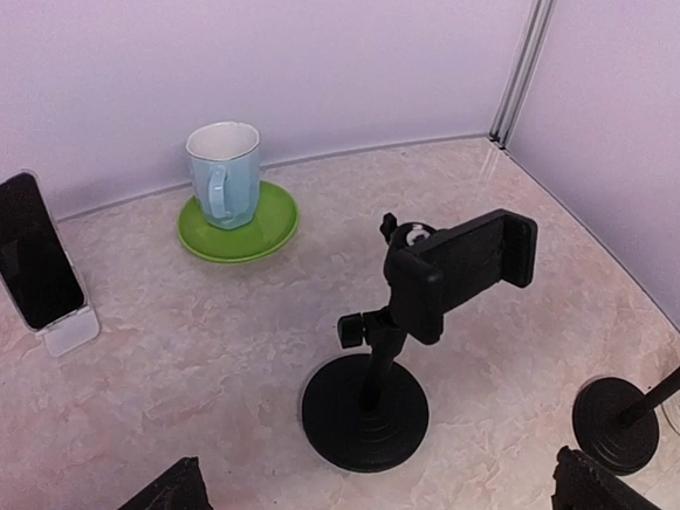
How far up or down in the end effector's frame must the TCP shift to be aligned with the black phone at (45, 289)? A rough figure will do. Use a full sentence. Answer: In the gripper's frame, the vertical correction needed to align with the black phone at (45, 289) is 2 inches down.
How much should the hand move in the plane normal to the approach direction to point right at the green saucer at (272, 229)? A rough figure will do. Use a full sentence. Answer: Aligning the claw with the green saucer at (272, 229) in gripper coordinates takes 5 inches to the left and 3 inches down.
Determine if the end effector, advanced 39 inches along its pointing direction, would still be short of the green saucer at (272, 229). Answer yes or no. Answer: no
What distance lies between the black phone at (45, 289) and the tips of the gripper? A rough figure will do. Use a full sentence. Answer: Distance from the claw tips to the black phone at (45, 289) is estimated at 15 inches.
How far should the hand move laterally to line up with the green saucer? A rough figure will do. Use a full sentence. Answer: The sideways correction needed to align the end effector with the green saucer is 5 inches to the left.
